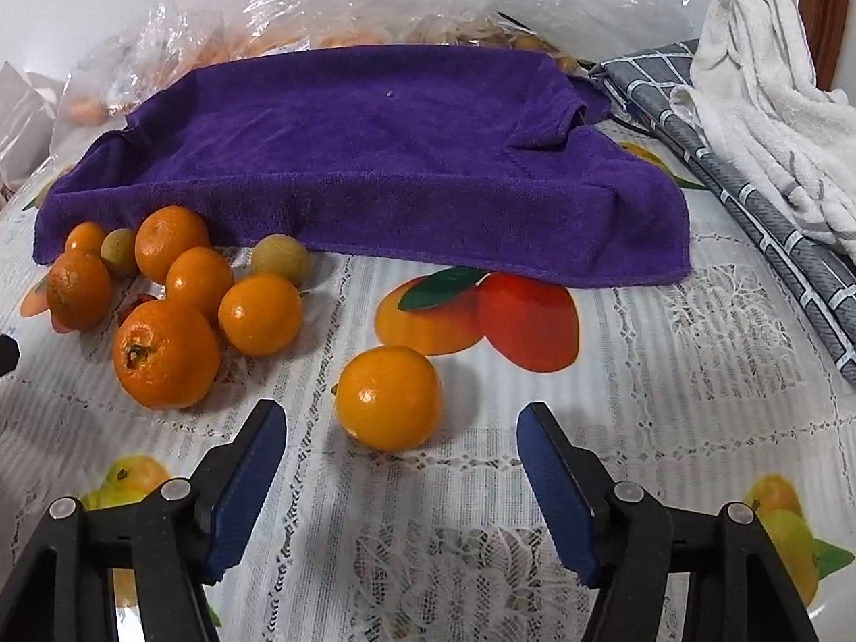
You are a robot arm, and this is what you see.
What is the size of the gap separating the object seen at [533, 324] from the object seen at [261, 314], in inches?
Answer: Roughly 3 inches.
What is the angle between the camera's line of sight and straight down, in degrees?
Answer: Roughly 37°.
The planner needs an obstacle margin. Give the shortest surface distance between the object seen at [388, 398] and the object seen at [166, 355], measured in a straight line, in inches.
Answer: Roughly 2 inches.
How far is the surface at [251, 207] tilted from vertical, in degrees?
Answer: Roughly 8°.
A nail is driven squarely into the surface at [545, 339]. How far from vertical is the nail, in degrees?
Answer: Roughly 2°.
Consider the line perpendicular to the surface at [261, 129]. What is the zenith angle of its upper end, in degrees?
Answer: Roughly 1°.
